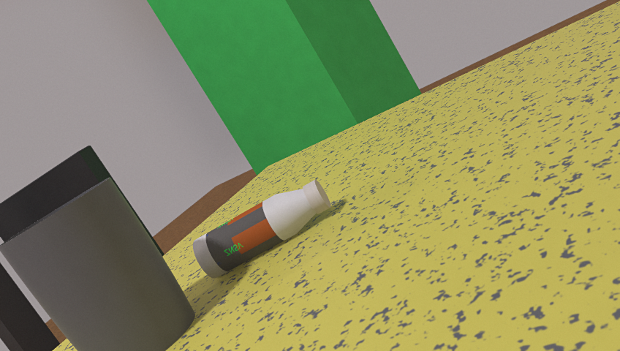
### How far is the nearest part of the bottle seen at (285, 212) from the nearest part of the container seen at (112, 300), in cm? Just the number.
4

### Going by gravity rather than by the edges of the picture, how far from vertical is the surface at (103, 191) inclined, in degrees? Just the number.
0

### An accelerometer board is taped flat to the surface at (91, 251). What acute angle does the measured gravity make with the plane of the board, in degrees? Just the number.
1

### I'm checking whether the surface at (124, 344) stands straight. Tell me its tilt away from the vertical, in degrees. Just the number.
4

